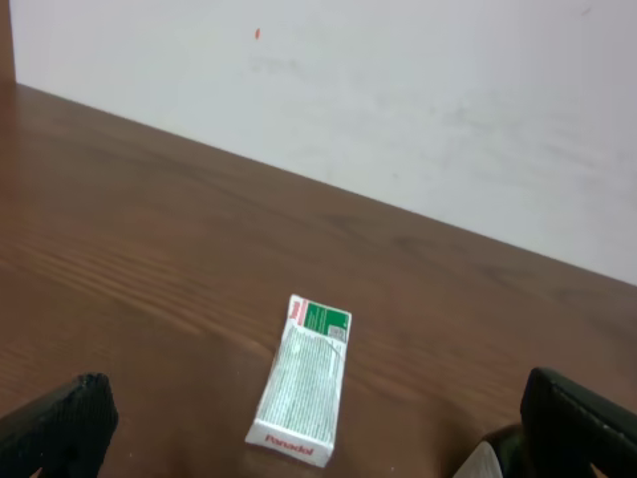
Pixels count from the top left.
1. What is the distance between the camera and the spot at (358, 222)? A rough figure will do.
roughly 551 mm
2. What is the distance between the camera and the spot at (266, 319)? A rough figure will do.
roughly 358 mm
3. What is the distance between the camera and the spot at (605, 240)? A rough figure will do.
roughly 586 mm
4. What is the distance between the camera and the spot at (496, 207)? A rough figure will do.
roughly 591 mm
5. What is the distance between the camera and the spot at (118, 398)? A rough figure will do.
roughly 264 mm
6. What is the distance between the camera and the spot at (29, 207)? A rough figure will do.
roughly 397 mm
